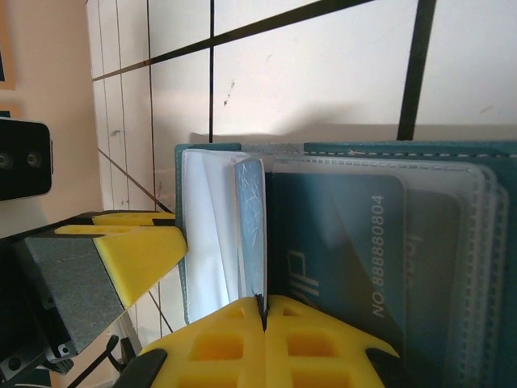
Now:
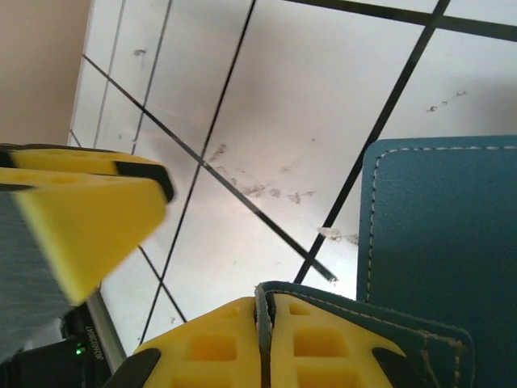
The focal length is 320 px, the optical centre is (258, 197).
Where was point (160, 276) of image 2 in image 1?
[158, 306]
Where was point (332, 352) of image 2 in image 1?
on the gripper
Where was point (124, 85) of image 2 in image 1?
[116, 161]
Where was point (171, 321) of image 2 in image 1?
hidden
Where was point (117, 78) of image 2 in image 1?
[113, 157]
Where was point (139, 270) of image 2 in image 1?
[149, 306]
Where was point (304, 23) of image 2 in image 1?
[169, 76]
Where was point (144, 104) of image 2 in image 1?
[126, 172]
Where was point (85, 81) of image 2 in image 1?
[101, 165]
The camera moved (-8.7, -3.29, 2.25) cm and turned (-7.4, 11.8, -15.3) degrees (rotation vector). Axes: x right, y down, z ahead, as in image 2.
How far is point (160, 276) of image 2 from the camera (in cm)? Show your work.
Match in image 1: (158, 306)
Lens distortion: small
Corrected for the turn = (158, 306) rotated by (7.4, -11.8, 15.3) degrees = (62, 229)
Disparity in x = 62 - 160 = -98 px
Pixels from centre = 62 - 258 = -196 px
Depth = (focal length · move right - pixels from centre · move ahead) / disparity = (320 · (-8.7) - (-196) · 2.25) / (-98) = (-2784 - (-441)) / (-98) = -2343 / (-98) = 23.9 cm
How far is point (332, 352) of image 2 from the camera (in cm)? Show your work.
Match in image 1: it moves with the camera, so can't triangulate
Depth ≈ 7.0 cm
